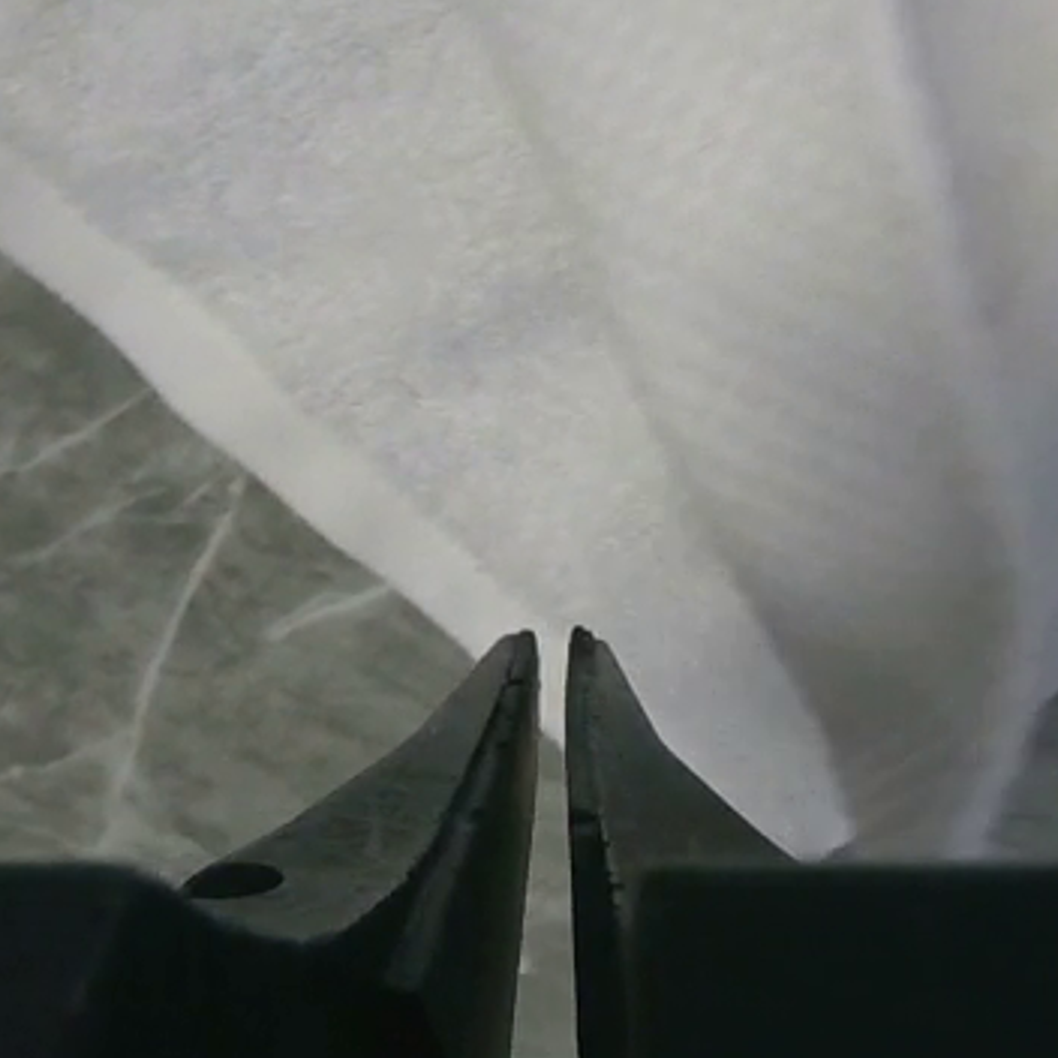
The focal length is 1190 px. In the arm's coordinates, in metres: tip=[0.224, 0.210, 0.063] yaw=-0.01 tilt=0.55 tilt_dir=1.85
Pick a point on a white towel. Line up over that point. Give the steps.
White towel: at (804, 250)
Where the gripper would land: (617, 521)
Gap right in the picture ≈ 0.028 m
Gap up in the picture ≈ 0.045 m
Picture right, in the arm's axes = (cos(yaw), sin(yaw)) = (cos(-0.01), sin(-0.01)) = (1.000, -0.010)
Picture up, in the arm's axes = (-sin(yaw), cos(yaw)) = (0.010, 1.000)
Move = gap right · picture right + gap up · picture up = 0.028 · (1.000, -0.010) + 0.045 · (0.010, 1.000) = (0.028, 0.045) m
Goal = tip + move = (0.224, 0.210) + (0.028, 0.045) = (0.252, 0.255) m
Length of the move = √(0.028² + 0.045²) = 0.053 m
Lined up already (within 0.02 m)? 0.053 ≥ 0.02, so no
